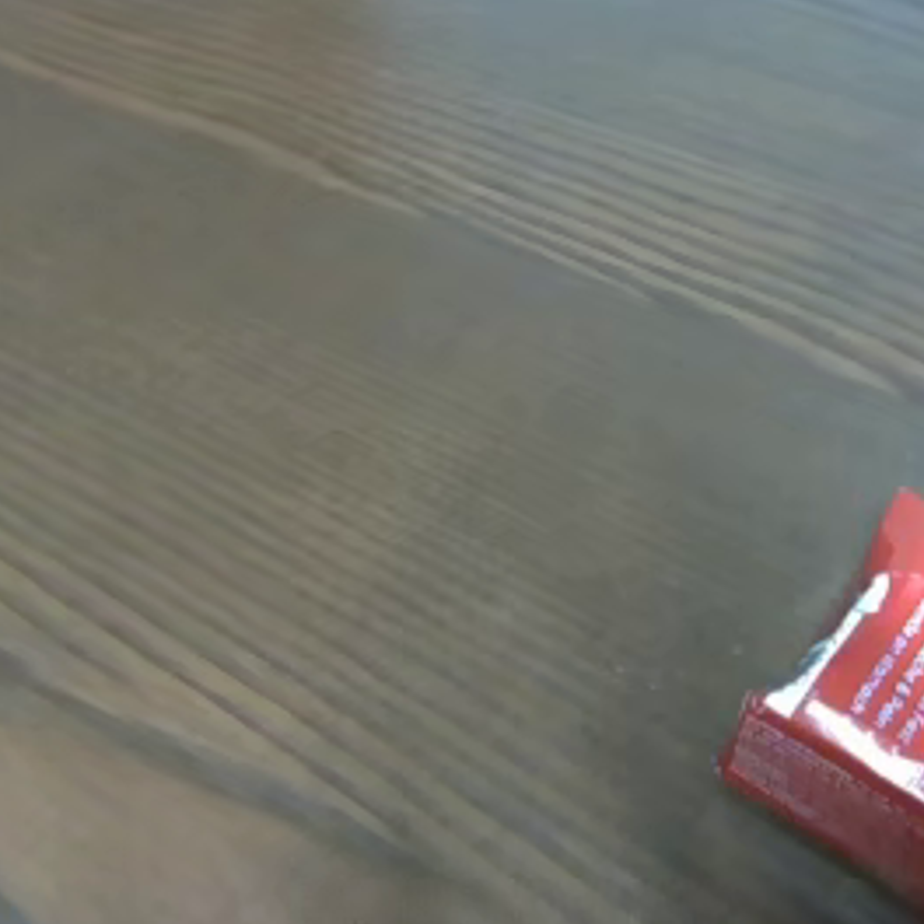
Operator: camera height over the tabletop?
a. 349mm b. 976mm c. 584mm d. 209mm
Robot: d
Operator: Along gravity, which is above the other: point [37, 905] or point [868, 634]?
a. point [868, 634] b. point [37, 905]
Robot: a
